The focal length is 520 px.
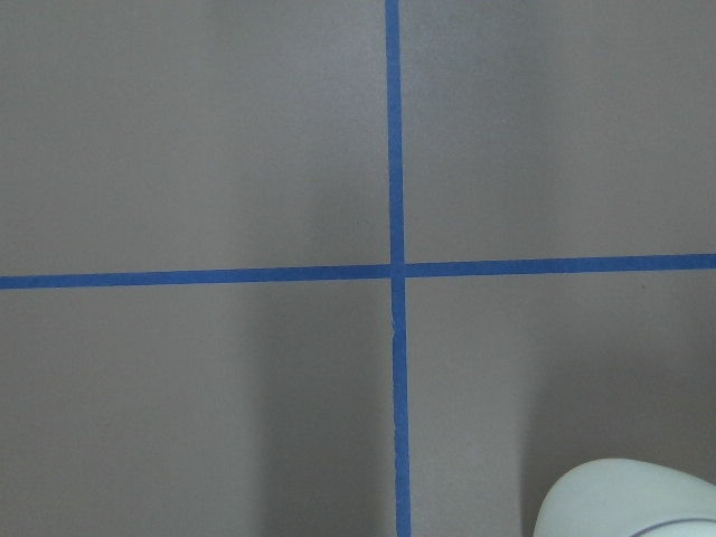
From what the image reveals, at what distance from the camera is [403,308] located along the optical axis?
366mm

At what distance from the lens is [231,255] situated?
1.267ft

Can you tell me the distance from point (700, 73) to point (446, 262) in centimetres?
21.5

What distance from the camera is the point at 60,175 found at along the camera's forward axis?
0.410 m

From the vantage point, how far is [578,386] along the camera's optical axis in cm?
34.7

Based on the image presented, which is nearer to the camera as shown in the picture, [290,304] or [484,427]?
[484,427]

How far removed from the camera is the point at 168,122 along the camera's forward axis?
401 mm

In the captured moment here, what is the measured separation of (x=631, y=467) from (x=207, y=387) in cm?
28.5

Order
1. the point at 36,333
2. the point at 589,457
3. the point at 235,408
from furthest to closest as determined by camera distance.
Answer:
the point at 36,333 → the point at 235,408 → the point at 589,457

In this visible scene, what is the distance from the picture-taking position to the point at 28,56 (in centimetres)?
42.2

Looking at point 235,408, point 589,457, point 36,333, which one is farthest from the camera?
point 36,333

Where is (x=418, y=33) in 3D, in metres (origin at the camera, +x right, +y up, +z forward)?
(0.044, 0.171, 0.379)

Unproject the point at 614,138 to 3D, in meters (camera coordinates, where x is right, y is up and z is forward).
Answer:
(0.176, 0.089, 0.356)

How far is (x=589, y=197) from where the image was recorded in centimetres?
35.5

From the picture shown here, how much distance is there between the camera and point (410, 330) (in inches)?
14.35

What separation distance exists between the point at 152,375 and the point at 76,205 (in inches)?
5.80

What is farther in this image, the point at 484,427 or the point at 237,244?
the point at 237,244

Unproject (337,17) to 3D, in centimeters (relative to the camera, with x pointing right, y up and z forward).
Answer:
(-1.7, 18.8, 38.8)

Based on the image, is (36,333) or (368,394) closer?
(368,394)

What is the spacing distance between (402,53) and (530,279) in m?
0.188

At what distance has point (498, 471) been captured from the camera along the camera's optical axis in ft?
1.147

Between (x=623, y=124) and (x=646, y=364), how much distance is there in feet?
0.535

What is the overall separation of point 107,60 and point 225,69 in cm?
9.9
